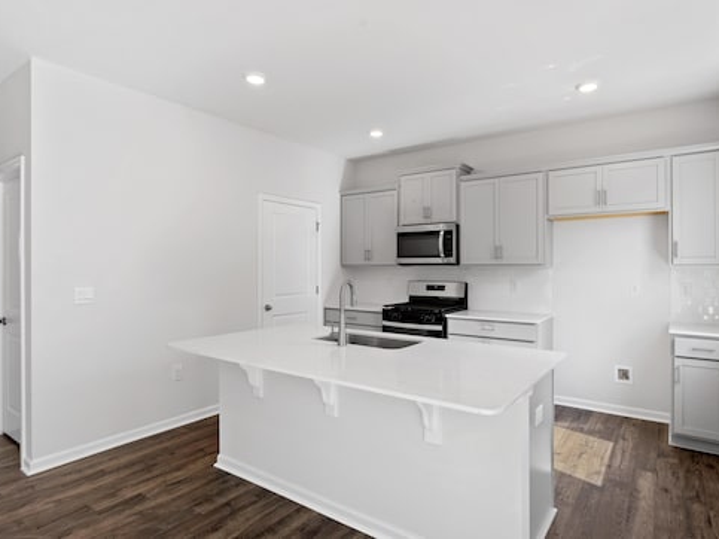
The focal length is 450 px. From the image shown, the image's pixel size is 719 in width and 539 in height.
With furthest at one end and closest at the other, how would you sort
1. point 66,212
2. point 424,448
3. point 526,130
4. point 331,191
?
point 331,191
point 526,130
point 66,212
point 424,448

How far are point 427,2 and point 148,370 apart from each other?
10.7 feet

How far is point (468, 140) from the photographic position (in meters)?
4.72

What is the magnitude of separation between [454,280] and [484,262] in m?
0.57

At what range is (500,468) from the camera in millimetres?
1853

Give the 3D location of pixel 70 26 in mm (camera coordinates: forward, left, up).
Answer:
(2667, 1605, 1363)

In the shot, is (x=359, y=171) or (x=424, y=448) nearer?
(x=424, y=448)

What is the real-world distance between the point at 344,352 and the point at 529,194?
2.55m

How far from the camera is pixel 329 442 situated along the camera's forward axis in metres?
2.47

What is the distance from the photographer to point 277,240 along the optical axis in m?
4.74

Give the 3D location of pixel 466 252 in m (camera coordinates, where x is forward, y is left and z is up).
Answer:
(4.42, -1.07, 0.17)

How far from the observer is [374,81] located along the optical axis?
10.7 feet

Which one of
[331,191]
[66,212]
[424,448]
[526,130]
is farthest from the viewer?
[331,191]

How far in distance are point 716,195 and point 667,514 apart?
2246 mm

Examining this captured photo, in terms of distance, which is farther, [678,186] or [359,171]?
[359,171]

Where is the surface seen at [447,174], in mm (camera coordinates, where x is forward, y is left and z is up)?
(4521, -897, 958)

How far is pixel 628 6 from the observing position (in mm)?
2213

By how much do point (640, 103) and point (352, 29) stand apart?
253 centimetres

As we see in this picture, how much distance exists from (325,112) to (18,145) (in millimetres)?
2192

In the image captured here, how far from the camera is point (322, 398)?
2.46 m

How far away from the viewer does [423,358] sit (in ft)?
7.33

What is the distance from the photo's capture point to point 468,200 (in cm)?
440

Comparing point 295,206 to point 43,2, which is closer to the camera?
point 43,2
